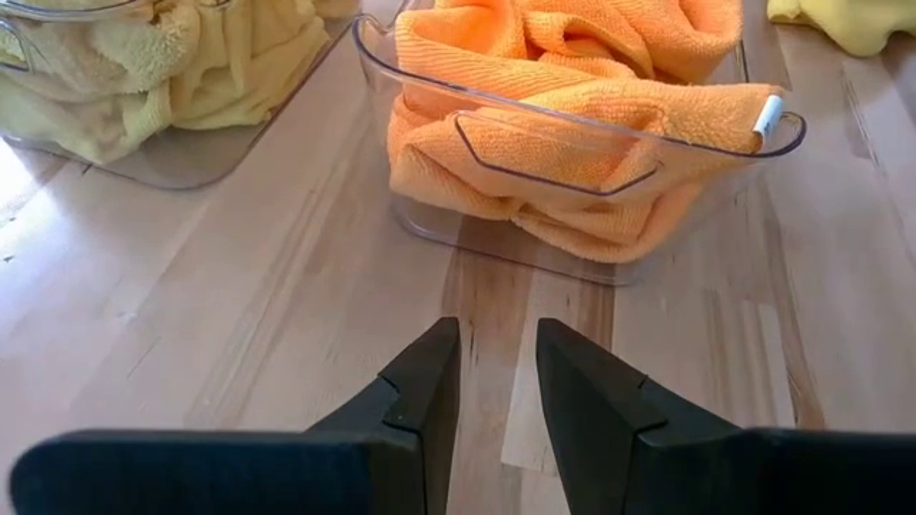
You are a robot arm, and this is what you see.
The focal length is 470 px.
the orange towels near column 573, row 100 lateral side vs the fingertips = right
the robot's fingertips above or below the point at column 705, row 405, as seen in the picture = above
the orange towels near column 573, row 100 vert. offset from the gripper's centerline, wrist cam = up: 0.053 m
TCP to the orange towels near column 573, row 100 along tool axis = 0.061 m
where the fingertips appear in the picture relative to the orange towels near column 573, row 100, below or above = below
